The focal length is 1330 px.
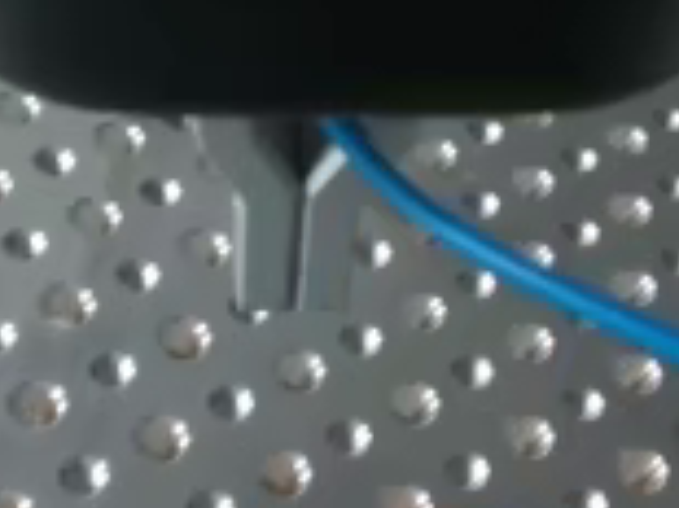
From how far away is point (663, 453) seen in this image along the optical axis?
0.776ft

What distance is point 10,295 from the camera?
0.216 meters

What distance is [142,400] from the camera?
211 mm

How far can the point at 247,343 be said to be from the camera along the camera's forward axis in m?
0.224

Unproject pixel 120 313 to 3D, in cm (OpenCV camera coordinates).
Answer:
(-3.6, 1.0, 22.0)

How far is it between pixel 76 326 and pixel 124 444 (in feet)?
0.075

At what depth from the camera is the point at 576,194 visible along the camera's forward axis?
26.9 centimetres

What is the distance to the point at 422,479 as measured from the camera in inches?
8.60

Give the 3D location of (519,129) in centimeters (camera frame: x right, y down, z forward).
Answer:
(3.6, -2.5, 27.5)

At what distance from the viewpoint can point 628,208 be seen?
274 millimetres

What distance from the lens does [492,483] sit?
22.2cm

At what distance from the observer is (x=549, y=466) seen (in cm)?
22.7

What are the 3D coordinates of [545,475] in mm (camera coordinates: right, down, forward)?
(34, 36, 226)
